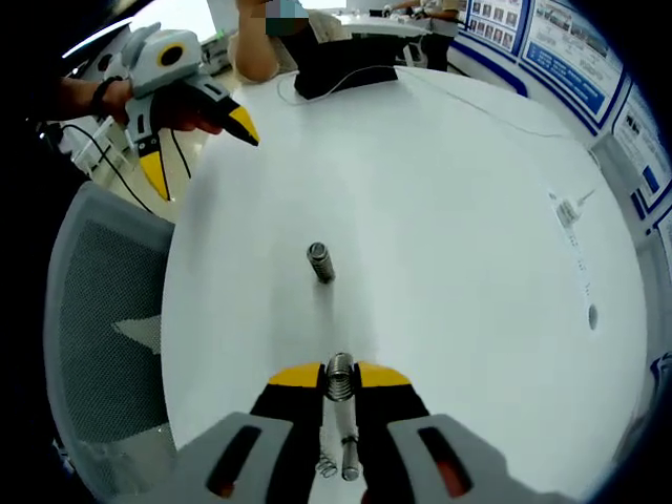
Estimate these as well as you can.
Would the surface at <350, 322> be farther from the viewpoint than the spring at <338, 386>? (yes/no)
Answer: Yes
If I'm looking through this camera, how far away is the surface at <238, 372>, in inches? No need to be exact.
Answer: Approximately 7 in
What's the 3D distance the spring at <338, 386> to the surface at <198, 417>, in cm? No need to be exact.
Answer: Approximately 19 cm
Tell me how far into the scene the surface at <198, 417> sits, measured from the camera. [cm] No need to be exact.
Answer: Approximately 15 cm
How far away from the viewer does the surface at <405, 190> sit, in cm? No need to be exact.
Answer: Approximately 24 cm
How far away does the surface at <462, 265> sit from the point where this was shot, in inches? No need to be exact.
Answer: Approximately 8 in
